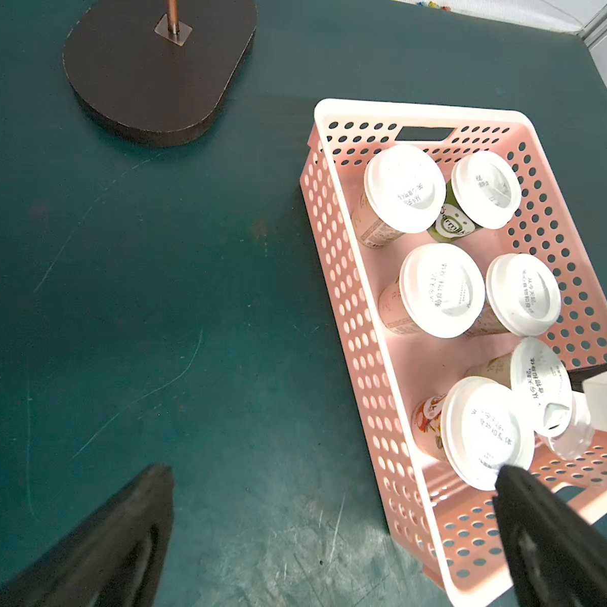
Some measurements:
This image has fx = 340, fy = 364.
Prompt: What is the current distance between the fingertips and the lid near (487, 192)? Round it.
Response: 0.30 m.

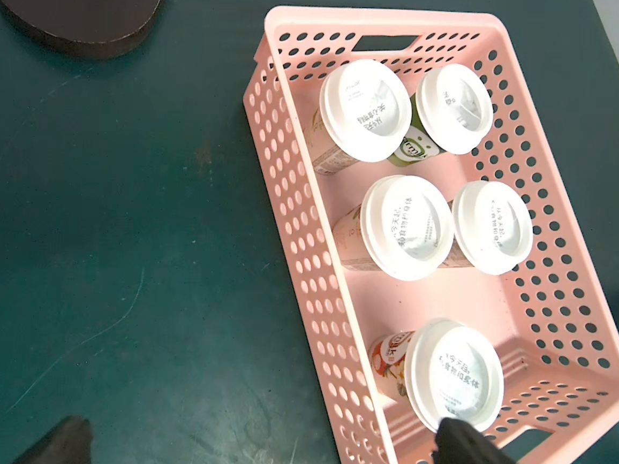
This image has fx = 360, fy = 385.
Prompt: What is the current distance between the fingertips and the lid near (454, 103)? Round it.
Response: 0.30 m.

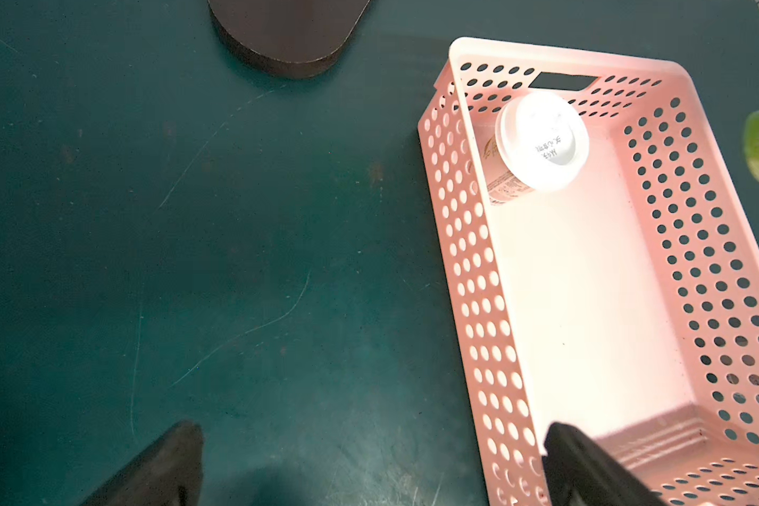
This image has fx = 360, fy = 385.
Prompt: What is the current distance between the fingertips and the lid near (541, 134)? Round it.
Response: 0.25 m.

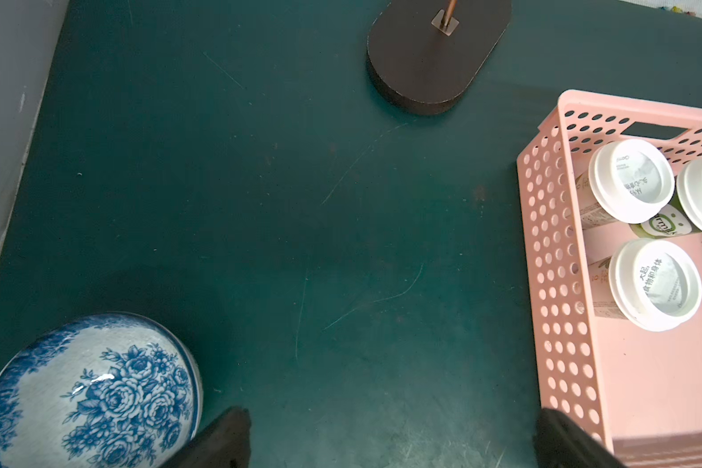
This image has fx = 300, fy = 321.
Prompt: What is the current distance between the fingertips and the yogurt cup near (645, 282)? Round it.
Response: 0.26 m.

